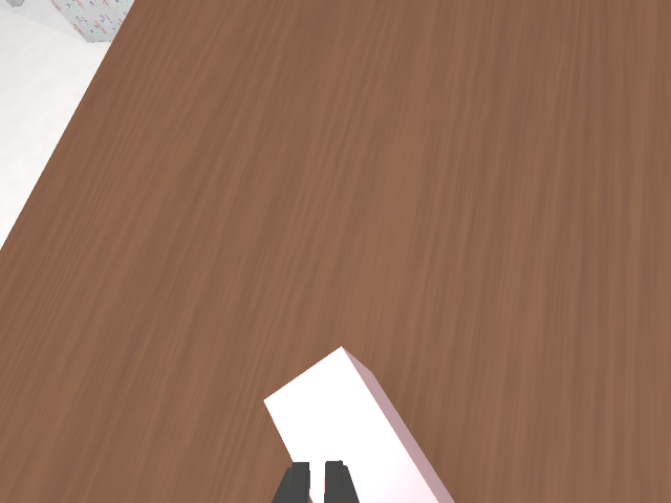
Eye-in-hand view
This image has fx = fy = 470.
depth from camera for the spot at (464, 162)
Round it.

Around 34cm.

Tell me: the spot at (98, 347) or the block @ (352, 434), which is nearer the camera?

The block @ (352, 434).

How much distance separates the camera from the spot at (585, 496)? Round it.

Around 24cm.

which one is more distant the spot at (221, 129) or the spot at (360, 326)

The spot at (221, 129).

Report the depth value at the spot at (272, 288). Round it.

Around 35cm.

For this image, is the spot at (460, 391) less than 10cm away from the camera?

No.

